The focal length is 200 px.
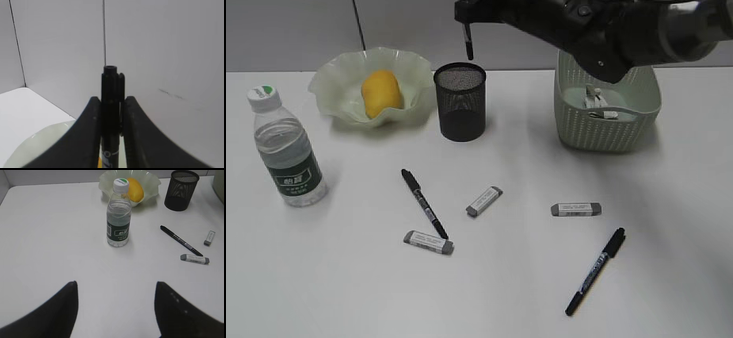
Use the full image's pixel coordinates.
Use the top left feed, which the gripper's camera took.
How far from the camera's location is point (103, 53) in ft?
1.27

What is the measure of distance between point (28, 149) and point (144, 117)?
1.148 feet

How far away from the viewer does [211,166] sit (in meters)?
0.30

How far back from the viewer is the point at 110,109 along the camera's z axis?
113 mm

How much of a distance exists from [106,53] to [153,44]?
0.11 m

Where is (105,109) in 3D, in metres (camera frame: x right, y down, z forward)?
(-0.004, 0.014, 0.114)

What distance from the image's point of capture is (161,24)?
0.28 metres

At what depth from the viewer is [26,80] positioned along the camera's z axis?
2.311ft

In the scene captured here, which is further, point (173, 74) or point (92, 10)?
point (92, 10)

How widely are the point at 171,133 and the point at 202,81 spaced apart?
105 millimetres

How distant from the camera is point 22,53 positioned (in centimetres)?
66.1

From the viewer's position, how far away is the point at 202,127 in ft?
0.94

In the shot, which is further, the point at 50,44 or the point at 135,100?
the point at 50,44

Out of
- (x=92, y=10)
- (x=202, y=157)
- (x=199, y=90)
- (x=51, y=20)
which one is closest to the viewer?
(x=199, y=90)

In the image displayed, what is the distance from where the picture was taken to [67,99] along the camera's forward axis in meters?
0.54

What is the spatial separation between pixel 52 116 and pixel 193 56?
1.329 feet

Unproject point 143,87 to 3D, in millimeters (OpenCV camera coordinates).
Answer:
(52, 6, 342)

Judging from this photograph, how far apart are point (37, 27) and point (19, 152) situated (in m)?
0.32

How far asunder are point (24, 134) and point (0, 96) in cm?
24.1

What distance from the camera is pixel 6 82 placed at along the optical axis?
683 mm

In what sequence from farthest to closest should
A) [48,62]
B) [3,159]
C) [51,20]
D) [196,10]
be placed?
[48,62] → [51,20] → [3,159] → [196,10]

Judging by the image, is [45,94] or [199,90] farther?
[45,94]

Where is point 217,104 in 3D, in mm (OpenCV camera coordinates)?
(134, 25, 262)
